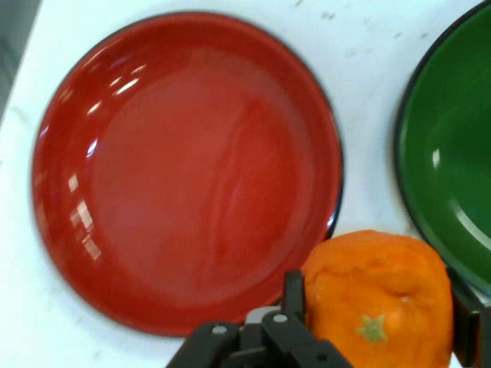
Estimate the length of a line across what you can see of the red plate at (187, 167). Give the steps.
Real size: about 23.4 cm
Opposite edges: (84, 298), (284, 46)
Apparent size = sqrt((284 - 84)^2 + (298 - 46)^2) = 322 px
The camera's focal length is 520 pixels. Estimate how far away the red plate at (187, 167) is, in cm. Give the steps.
Distance = focal length * real size / apparent size = 520 * 23.4 / 322 = 37.8 cm
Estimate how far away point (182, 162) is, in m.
0.410
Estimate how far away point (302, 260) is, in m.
0.361
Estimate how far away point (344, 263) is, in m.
0.164
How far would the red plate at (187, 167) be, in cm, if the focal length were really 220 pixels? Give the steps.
Distance = focal length * real size / apparent size = 220 * 23.4 / 322 = 16.0 cm
